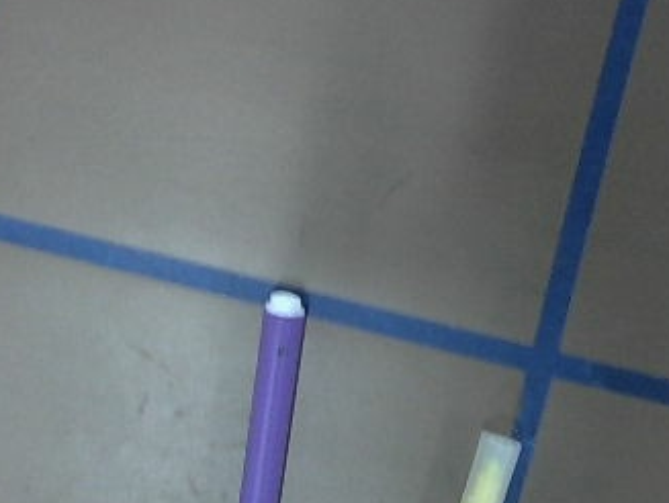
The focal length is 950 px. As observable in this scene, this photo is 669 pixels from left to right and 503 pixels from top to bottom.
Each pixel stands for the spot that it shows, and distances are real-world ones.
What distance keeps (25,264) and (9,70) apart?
0.241ft

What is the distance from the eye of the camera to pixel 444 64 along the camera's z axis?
0.352m

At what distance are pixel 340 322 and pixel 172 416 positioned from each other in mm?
76

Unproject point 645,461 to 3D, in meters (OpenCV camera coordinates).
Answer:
(0.120, 0.081, 0.367)

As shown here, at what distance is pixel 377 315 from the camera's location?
36.3 centimetres

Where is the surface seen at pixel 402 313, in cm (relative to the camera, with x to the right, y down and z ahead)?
(2.6, 2.4, 36.3)

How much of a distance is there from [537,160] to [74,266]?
180 mm

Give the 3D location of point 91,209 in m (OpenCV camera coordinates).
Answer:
(-0.093, -0.016, 0.361)

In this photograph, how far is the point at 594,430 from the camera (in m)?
0.366

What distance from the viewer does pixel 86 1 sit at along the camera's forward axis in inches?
13.88

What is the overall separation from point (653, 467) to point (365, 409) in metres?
0.114

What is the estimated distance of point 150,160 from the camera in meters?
0.358

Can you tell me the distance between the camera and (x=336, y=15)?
1.153 ft

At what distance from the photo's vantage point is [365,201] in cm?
35.8

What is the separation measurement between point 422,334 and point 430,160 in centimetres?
6.6

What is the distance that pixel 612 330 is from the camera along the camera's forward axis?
14.25 inches

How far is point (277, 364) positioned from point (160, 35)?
5.13 inches

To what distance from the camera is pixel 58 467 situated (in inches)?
14.65
